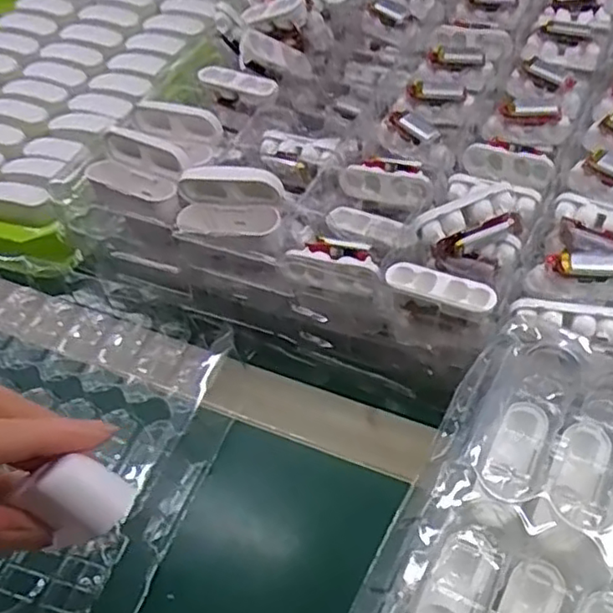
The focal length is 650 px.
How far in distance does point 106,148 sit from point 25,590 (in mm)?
278

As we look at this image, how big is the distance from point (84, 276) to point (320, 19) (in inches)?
10.48

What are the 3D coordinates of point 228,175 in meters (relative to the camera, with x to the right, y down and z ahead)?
(-0.043, -0.075, 0.416)

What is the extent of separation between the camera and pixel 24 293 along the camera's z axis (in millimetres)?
524

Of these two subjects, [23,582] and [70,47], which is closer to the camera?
[23,582]

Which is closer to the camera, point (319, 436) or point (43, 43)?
point (319, 436)

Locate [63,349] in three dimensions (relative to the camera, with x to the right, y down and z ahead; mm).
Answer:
(-161, 33, 469)

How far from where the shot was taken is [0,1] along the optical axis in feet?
2.654

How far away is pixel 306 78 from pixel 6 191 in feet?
0.793

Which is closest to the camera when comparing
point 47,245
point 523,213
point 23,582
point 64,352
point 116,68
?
point 23,582

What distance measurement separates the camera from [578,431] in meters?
0.292

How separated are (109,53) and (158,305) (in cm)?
29.4

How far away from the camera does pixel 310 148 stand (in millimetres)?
475

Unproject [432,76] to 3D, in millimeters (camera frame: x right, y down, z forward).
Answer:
(101, -172, 522)

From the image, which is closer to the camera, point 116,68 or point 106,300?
point 106,300

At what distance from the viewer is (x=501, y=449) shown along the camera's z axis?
310 mm

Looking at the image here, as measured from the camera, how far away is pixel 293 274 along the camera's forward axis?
41.0 cm

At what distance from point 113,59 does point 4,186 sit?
181mm

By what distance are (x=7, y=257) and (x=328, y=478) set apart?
0.292 m

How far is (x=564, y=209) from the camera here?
406 mm

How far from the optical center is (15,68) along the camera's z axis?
66.7 centimetres

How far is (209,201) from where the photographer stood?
426 mm

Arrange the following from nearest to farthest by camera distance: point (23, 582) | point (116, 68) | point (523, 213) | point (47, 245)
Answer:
point (23, 582)
point (523, 213)
point (47, 245)
point (116, 68)
